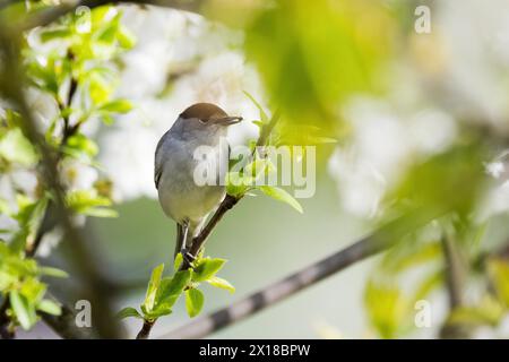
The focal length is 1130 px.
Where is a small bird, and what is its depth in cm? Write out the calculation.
Pixel: (186, 165)
Opposite edges: (175, 256), (203, 103)
Apparent size = √((203 − 175)² + (256 − 103)²) = 156 px
True size ≈ 12.4 cm
Depth = focal length × true size / apparent size = 1130 × 12.4 / 156 = 89.8 cm
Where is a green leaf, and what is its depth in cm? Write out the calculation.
Pixel: (89, 204)
Opposite edges: (66, 197), (117, 214)
Apparent size = √((117 − 66)² + (214 − 197)²) = 54 px
True size ≈ 3.6 cm
Depth = focal length × true size / apparent size = 1130 × 3.6 / 54 = 75.3 cm
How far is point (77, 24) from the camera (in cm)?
76.6
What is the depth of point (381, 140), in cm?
42.2
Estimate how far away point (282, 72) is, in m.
0.411
